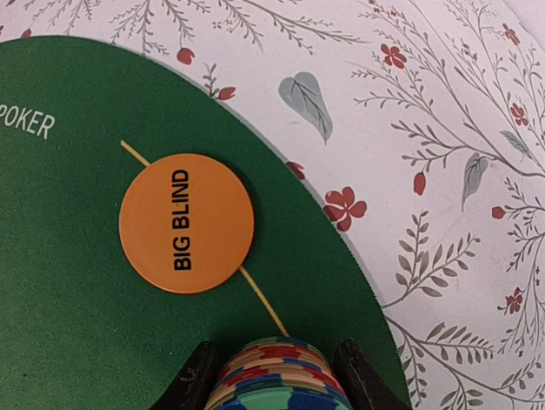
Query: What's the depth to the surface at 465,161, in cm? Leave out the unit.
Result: 11.8
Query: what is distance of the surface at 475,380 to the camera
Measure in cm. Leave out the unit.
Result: 10.3
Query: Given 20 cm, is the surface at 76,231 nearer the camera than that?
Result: Yes.
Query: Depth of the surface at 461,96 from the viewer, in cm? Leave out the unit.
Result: 12.4
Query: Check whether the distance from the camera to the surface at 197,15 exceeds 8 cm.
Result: Yes.
